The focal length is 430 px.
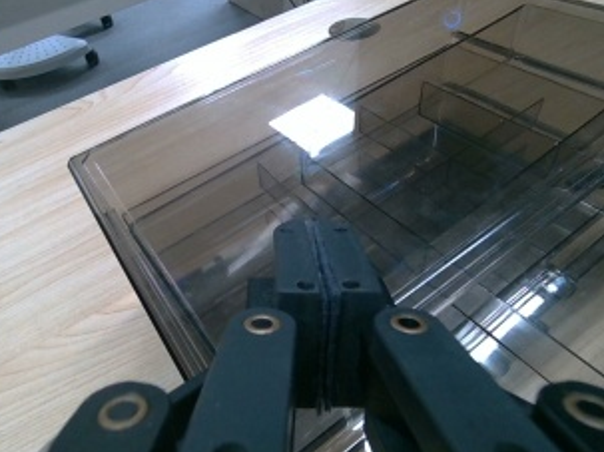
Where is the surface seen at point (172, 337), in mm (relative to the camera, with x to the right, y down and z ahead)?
(-28, 24, 90)

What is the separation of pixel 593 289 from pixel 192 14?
1.920 metres

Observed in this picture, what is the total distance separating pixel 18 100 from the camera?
1466mm

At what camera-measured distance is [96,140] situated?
33.8cm

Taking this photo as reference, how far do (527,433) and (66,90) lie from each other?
1754 millimetres

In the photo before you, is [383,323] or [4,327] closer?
[383,323]

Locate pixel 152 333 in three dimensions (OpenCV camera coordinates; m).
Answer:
(-0.079, 0.057, 0.222)

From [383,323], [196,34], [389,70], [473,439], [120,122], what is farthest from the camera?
[196,34]

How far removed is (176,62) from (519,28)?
0.299 meters

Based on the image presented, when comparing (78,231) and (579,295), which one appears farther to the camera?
(78,231)

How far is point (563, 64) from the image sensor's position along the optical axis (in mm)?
219

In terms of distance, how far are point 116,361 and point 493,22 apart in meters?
0.263

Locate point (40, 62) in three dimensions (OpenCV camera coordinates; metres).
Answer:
(-0.917, -0.575, 1.445)

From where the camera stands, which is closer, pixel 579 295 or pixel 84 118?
pixel 579 295

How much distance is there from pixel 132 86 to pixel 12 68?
4.632ft

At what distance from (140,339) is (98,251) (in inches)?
2.88

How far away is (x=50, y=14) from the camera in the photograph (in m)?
1.088

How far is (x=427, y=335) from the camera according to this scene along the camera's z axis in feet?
0.225

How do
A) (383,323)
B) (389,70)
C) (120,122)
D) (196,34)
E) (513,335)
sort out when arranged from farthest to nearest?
(196,34) → (120,122) → (389,70) → (513,335) → (383,323)

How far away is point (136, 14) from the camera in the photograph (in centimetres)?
184.9

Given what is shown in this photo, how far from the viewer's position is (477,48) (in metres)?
0.253

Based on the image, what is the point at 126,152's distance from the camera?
17.2cm

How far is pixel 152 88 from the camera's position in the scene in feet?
1.254
